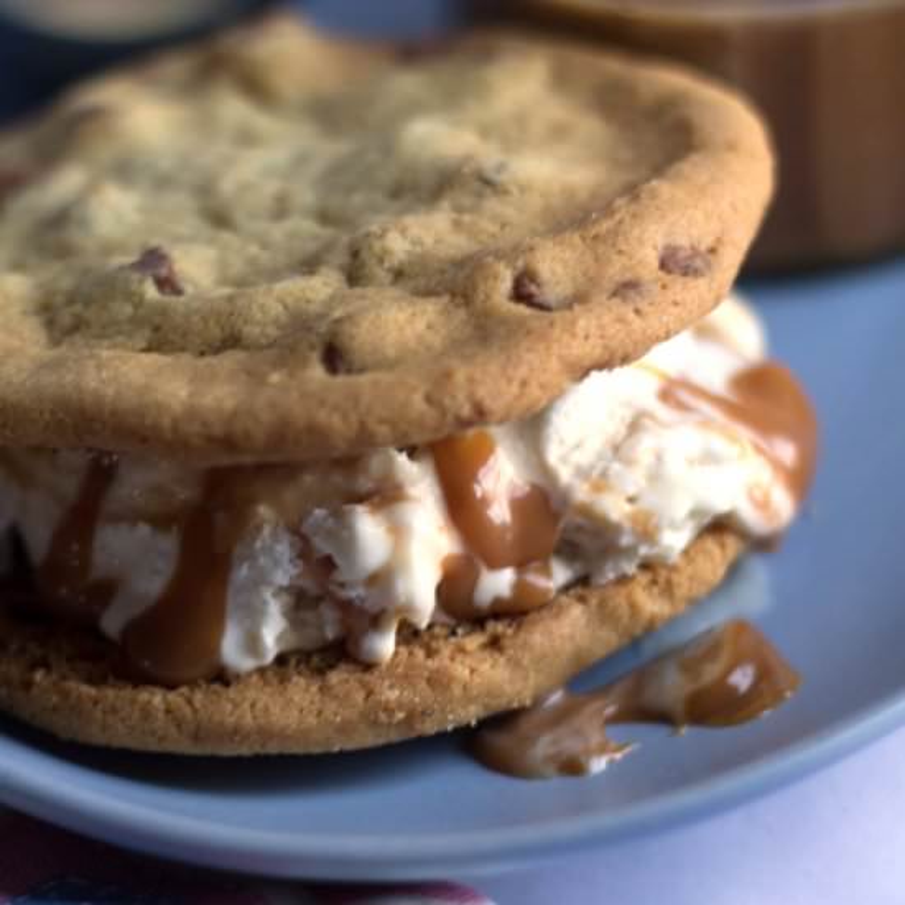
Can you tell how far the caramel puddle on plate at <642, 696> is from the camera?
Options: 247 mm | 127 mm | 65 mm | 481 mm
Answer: 247 mm
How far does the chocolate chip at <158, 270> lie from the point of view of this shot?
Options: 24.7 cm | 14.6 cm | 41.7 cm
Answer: 24.7 cm
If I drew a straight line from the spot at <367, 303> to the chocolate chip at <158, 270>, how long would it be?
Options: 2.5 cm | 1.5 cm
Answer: 2.5 cm
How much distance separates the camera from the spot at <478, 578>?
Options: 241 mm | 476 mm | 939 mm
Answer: 241 mm
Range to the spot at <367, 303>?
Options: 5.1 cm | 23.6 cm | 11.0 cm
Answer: 23.6 cm
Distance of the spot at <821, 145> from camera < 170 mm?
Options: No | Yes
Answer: No
